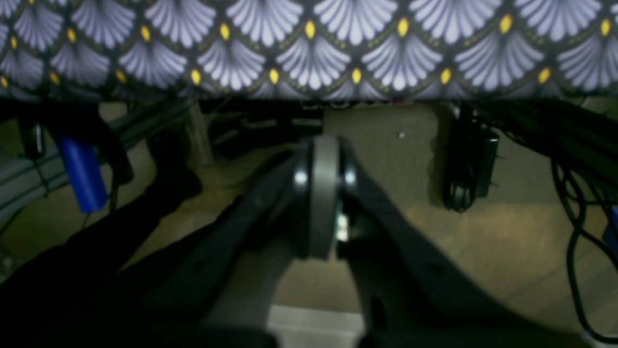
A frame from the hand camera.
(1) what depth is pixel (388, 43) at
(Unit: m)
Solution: Pixel (388, 43) sits about 0.125 m away.
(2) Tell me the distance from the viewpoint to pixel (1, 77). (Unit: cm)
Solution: About 16.2 cm from the camera.
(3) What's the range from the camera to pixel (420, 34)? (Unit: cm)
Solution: Somewhere near 12.2 cm.
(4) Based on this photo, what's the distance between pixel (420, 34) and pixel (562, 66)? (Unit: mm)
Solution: Straight line: 60 mm.
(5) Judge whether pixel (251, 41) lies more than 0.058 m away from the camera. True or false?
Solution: True.
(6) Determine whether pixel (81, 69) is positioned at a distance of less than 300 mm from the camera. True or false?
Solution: True.
